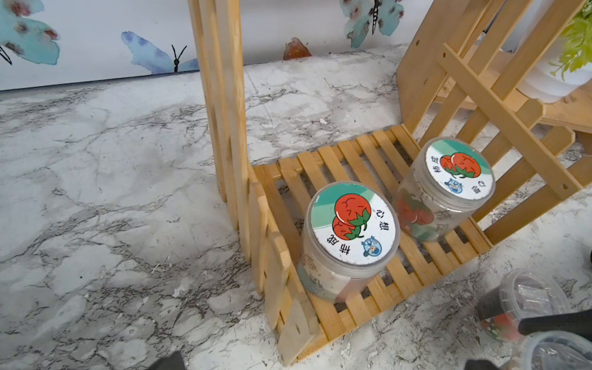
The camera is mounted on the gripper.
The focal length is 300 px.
At what distance from the camera does the spot at pixel (x=431, y=132) appear?
=> Approx. 0.405 meters
Is the spot at pixel (x=195, y=169) further away from the camera than the spot at pixel (x=66, y=293)? Write 1 for yes and 0 for no.
=> 1
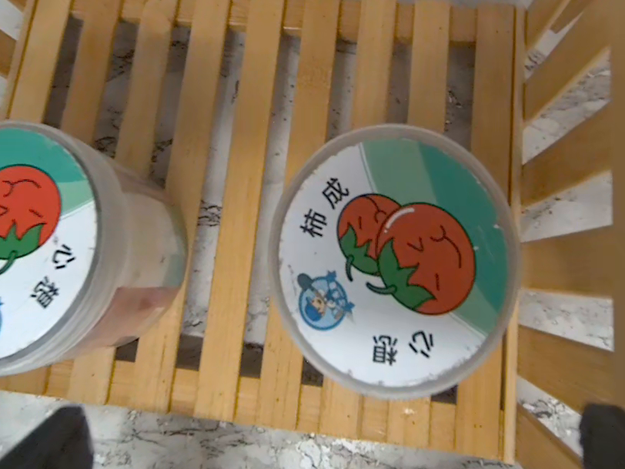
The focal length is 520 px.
At what distance from the camera does the spot at pixel (x=396, y=116) appear?
=> Approx. 0.283 meters
Is the spot at pixel (x=567, y=309) further away from the camera than the spot at pixel (x=340, y=366)? Write 1 for yes and 0 for no.
=> 1
